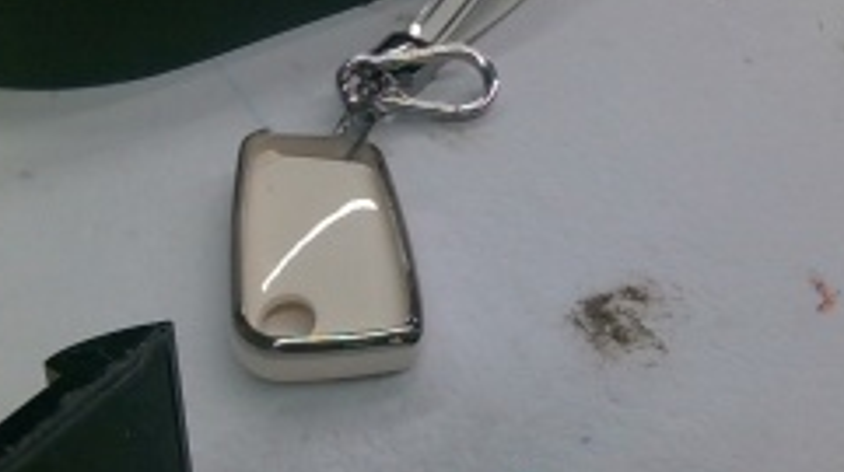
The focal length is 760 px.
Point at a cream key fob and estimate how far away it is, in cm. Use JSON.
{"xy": [327, 323], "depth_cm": 16.2}
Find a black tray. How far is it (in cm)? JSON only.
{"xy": [29, 8], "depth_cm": 19.3}
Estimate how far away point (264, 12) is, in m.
0.228
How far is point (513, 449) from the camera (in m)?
0.165
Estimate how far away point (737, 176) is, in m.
0.218
